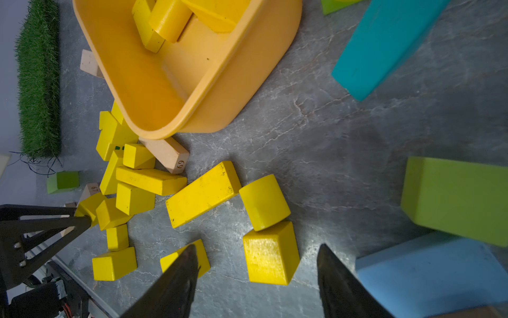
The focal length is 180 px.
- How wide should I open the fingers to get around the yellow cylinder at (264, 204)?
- 2.9 cm
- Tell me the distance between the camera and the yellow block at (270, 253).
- 11.9 cm
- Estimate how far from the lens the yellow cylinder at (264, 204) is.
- 12.5 cm
